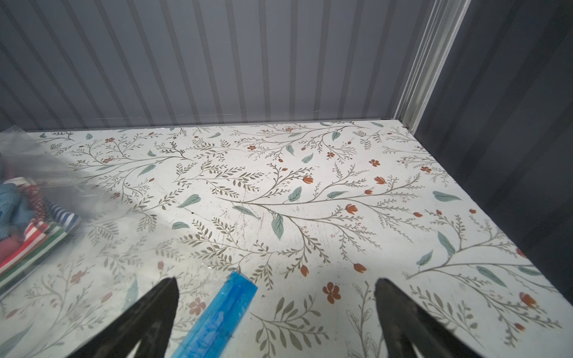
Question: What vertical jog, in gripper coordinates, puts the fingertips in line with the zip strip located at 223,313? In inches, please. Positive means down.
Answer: 3.8

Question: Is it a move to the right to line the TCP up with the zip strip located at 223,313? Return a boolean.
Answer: false

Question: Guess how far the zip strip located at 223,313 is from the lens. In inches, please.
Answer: 7.1

